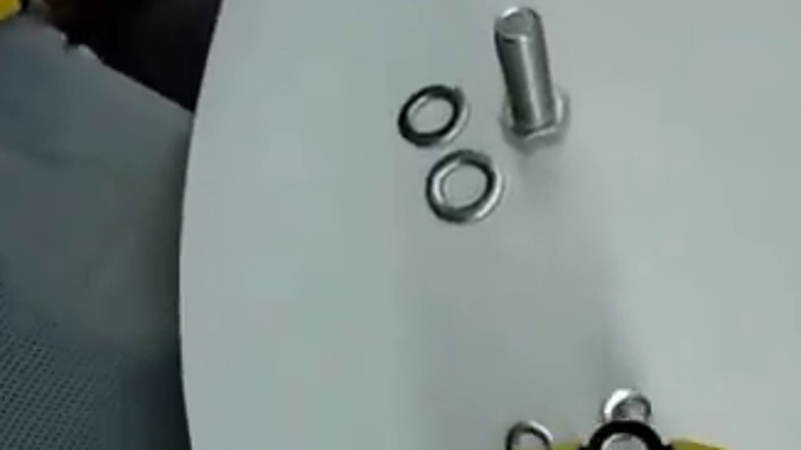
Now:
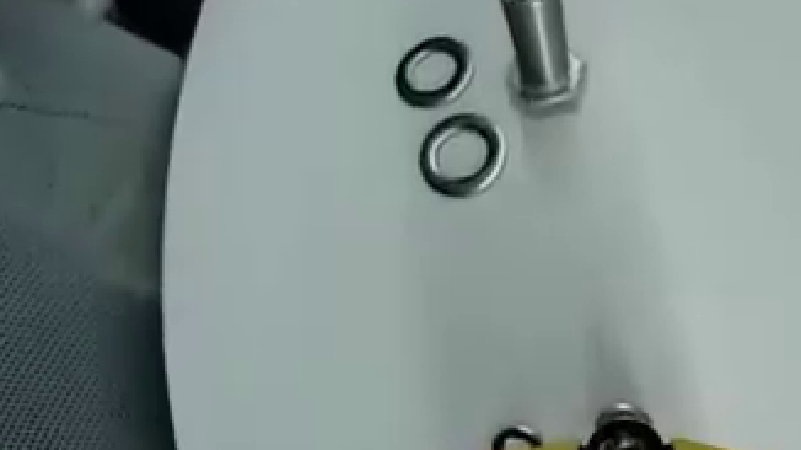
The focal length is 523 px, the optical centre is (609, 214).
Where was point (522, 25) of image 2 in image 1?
[513, 65]
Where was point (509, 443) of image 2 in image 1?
[522, 439]
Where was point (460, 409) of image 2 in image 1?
[464, 416]
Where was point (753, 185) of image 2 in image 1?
[724, 197]
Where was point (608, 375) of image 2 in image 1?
[611, 377]
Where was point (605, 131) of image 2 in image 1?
[589, 159]
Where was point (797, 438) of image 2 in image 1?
[787, 420]
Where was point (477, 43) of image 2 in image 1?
[470, 88]
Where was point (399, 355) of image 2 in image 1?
[412, 369]
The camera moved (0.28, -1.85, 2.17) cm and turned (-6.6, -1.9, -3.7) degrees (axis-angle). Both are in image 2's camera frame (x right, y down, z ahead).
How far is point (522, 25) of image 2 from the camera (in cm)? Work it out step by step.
Same point in image 1: (513, 65)
Lens distortion: too large to triangulate
Depth by eye ~ 16.1 cm
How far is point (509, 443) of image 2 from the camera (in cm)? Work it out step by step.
Same point in image 1: (522, 439)
Lens distortion: too large to triangulate
Depth by eye ~ 16.9 cm
